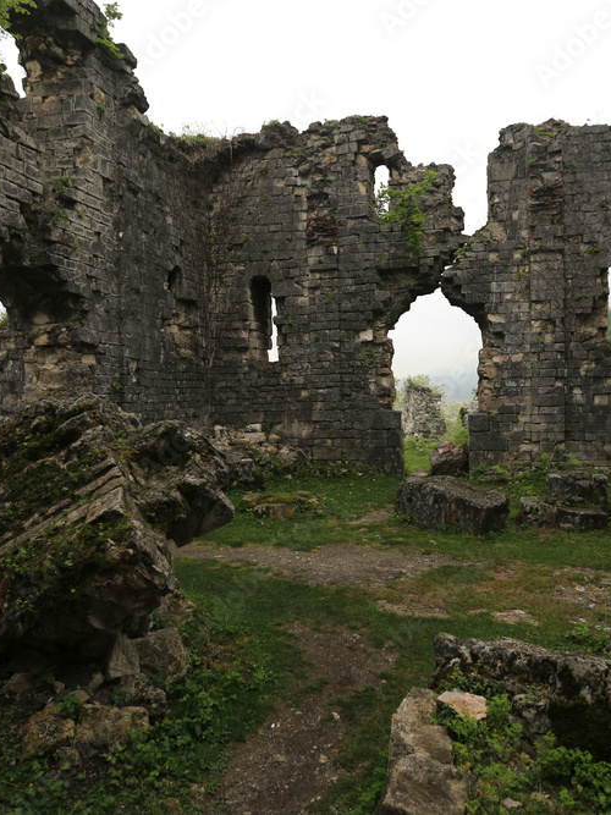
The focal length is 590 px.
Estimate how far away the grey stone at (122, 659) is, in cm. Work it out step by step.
Opposite edges: (121, 632), (121, 677)
True size ≈ 31.3 cm
Size in pixels = 677 - 632 = 45 px
Distance = focal length × true size / size in pixels = 590 × 31.3 / 45 = 410.4 cm
